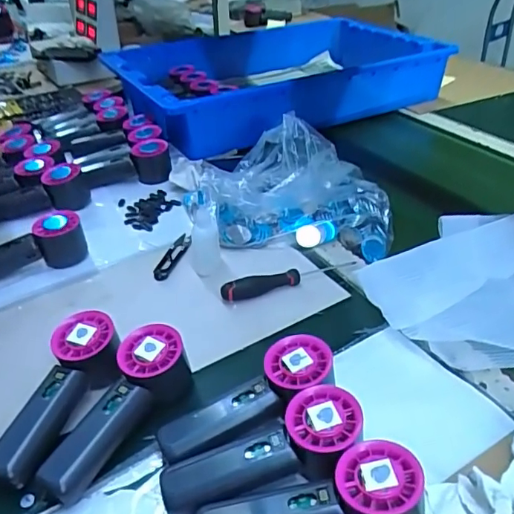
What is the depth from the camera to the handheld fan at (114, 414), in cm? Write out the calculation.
Edge pixels: (37, 482), (181, 339)
Real size across the view: about 17.3 cm
Apparent size = sqrt((181 - 37)^2 + (482 - 339)^2) = 203 px
Focal length: about 510 px
Distance = focal length * real size / apparent size = 510 * 17.3 / 203 = 43.5 cm
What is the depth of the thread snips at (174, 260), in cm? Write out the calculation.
Edge pixels: (189, 235), (156, 280)
Real size across the view: about 7.0 cm
Apparent size = sqrt((189 - 156)^2 + (280 - 235)^2) = 56 px
Distance = focal length * real size / apparent size = 510 * 7.0 / 56 = 63.8 cm
